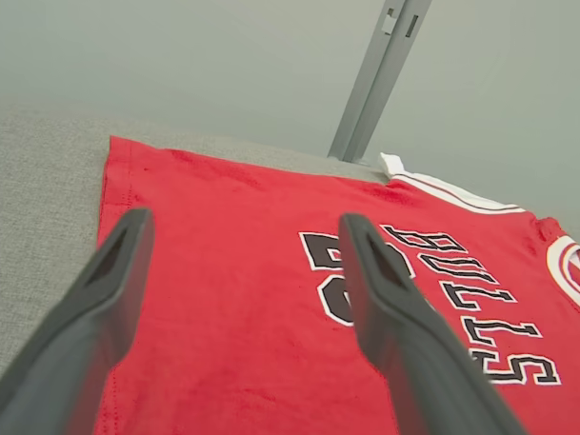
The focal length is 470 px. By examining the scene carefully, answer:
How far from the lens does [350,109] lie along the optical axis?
0.786m

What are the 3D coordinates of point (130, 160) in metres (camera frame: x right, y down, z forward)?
(-0.118, -0.042, 0.338)

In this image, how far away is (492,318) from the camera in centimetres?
31.9

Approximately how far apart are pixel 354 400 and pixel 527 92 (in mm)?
747

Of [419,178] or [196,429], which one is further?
[419,178]

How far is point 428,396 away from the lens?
7.2 centimetres

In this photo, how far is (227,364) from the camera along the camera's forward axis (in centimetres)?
22.3

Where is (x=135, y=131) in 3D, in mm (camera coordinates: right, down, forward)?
(-138, -77, 407)

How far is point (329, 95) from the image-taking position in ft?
2.514

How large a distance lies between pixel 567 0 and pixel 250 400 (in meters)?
0.799

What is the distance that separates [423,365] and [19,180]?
299mm

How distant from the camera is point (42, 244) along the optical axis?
25.2cm

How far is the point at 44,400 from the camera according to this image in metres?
0.063

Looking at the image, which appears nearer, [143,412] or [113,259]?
[113,259]

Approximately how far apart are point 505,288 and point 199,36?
53.0cm

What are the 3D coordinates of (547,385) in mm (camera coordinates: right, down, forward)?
(146, 96, 285)

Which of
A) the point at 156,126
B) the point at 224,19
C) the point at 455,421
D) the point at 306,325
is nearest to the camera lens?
the point at 455,421

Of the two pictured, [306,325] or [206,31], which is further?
[206,31]

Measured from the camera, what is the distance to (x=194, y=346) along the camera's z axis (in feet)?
0.736

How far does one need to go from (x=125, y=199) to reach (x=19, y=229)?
6.9 cm

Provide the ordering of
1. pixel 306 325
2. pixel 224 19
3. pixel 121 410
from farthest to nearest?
pixel 224 19, pixel 306 325, pixel 121 410

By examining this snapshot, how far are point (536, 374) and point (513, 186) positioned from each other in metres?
0.702

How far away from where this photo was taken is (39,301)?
0.221 m
